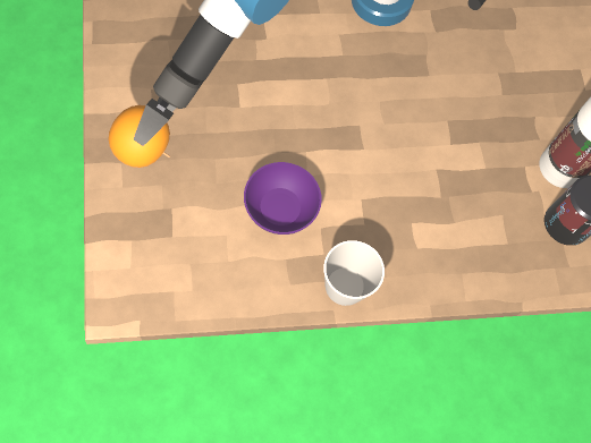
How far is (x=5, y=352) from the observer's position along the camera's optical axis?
205.9 cm

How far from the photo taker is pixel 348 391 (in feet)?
6.94

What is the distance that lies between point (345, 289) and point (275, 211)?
0.16m

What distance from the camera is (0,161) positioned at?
7.353 feet

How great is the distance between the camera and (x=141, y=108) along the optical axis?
1.09 m

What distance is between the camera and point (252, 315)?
124.6cm

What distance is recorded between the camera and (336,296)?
1.22 metres

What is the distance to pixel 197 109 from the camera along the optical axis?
1.36 metres

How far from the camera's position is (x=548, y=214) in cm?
133.1

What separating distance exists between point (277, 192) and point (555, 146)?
0.43 metres

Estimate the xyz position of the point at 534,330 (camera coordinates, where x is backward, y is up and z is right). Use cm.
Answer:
(-222.4, -28.1, 61.8)

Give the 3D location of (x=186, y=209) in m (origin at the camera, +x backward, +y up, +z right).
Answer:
(-1.297, 0.019, -0.168)

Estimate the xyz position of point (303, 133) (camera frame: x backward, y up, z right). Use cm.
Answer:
(-136.5, 14.3, 1.3)

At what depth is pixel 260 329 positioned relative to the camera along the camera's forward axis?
49.00 inches
